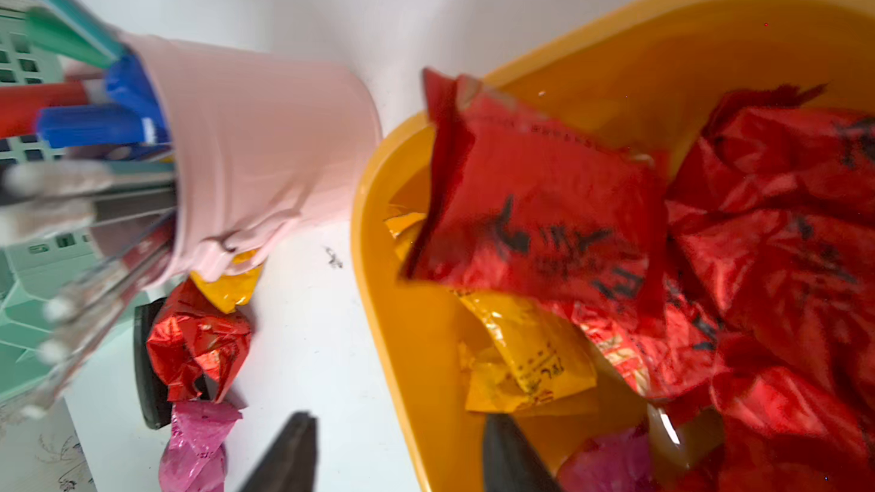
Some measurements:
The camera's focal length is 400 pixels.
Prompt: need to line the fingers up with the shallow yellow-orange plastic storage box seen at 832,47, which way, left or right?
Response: right

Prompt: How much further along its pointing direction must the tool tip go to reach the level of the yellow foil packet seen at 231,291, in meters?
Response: 0.159m

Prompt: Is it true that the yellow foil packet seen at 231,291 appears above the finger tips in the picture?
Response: yes

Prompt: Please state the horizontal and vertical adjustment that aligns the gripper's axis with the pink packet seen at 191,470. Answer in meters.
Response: left: 0.163m; down: 0.238m

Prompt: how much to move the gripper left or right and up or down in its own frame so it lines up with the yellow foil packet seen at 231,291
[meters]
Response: left: 0.110m; down: 0.083m

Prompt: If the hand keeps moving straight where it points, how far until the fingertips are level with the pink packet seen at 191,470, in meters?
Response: 0.139m

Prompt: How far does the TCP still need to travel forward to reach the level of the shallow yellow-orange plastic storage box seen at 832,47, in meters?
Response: 0.034m

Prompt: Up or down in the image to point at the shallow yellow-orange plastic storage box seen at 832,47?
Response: up

